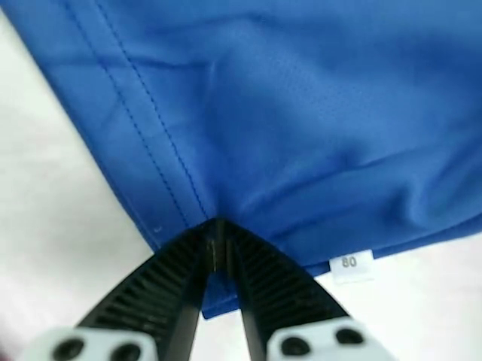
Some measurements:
Grasp planning: width of the small white label? (in cm) Answer in a sentence. I'd estimate 1.6 cm.
The small white label is how far from the camera? (in cm) Tell me briefly. Maybe 13.2 cm.
